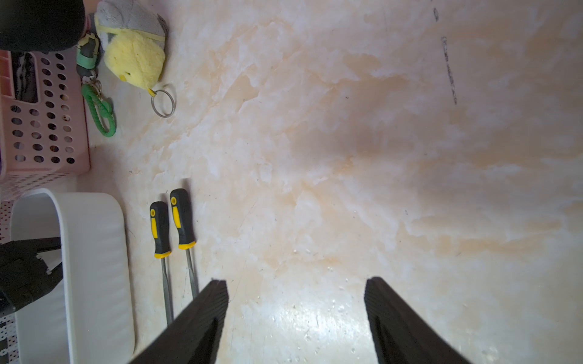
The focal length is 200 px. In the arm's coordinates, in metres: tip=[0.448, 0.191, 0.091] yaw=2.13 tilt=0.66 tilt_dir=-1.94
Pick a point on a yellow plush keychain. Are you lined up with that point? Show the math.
Yellow plush keychain: pixel (132, 31)
Spot straight below the gripper: (334, 251)
Gap right in the picture ≈ -0.189 m
Gap up in the picture ≈ 0.192 m
Picture right, in the arm's axes = (cos(yaw), sin(yaw)) = (cos(2.13), sin(2.13)) = (-0.531, 0.848)
Picture up, in the arm's axes = (-sin(yaw), cos(yaw)) = (-0.848, -0.531)
Move = gap right · picture right + gap up · picture up = -0.189 · (-0.531, 0.848) + 0.192 · (-0.848, -0.531) = (-0.062, -0.262) m
Goal = tip + move = (0.448, 0.191) + (-0.062, -0.262) = (0.386, -0.071) m
Length of the move = √((-0.062)² + (-0.262)²) = 0.269 m
Lined up (within 0.02 m)? 0.269 ≥ 0.02, so no
